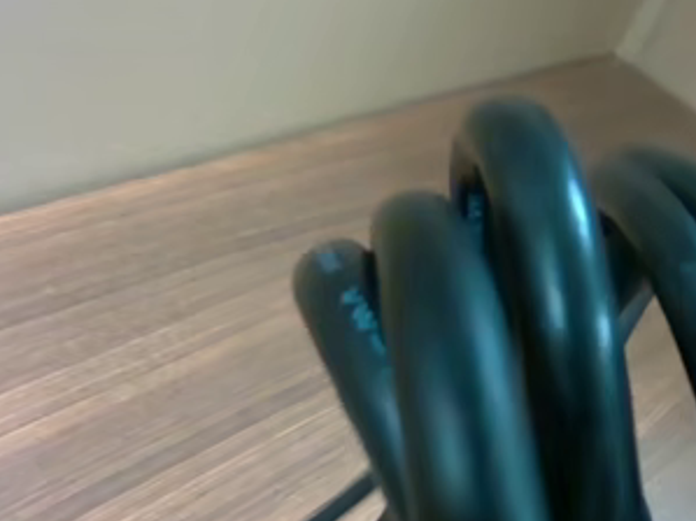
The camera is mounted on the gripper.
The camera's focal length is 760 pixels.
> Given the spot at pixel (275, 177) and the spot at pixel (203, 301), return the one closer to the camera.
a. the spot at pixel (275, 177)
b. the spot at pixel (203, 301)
b
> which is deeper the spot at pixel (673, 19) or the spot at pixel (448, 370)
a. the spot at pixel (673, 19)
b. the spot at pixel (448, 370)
a
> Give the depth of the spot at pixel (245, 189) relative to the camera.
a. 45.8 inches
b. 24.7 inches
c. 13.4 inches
b
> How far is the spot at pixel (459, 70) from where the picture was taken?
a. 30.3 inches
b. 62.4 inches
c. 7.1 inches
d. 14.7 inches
a
